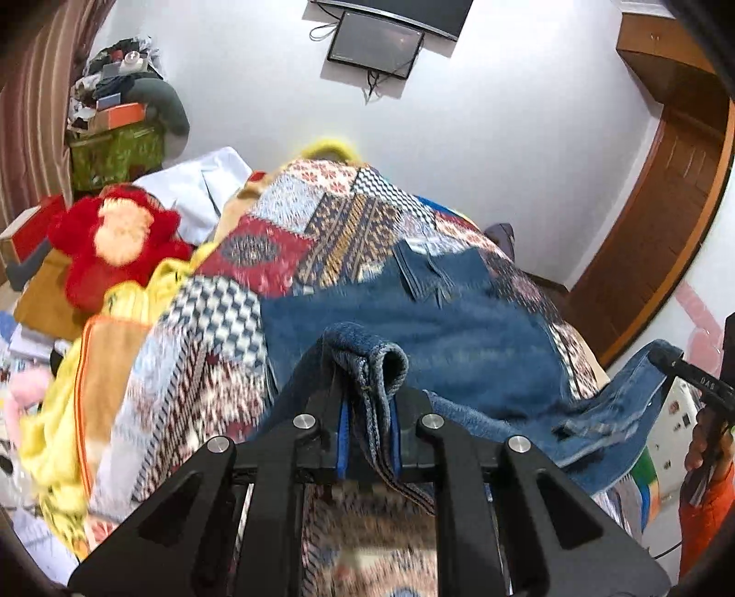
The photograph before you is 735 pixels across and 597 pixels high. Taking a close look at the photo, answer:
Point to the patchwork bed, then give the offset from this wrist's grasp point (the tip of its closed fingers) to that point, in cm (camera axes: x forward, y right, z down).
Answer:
(276, 230), offset (38.0, -17.9, -16.2)

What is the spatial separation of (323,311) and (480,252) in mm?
473

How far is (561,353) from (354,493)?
46.3 cm

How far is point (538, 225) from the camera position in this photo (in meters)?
1.692

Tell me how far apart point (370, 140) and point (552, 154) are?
1.166m

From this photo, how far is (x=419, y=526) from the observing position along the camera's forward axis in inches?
7.30

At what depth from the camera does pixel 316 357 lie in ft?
0.383

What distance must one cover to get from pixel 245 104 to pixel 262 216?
1114mm

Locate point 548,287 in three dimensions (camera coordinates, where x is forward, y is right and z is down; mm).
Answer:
(2069, 1549, -71)

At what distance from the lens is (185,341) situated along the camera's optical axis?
26.2cm

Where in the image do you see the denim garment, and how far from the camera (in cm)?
[414,331], 36.9 cm

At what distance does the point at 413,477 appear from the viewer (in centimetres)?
6.2

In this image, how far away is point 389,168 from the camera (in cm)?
143.5

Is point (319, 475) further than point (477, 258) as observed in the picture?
No

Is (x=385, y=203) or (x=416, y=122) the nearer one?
(x=385, y=203)

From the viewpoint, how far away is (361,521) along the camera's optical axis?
0.196 metres

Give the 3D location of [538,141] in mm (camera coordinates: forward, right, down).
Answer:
(1293, 1034, -946)

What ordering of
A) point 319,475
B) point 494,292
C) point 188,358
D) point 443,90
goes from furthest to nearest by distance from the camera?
point 443,90 → point 494,292 → point 188,358 → point 319,475

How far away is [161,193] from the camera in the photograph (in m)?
0.510
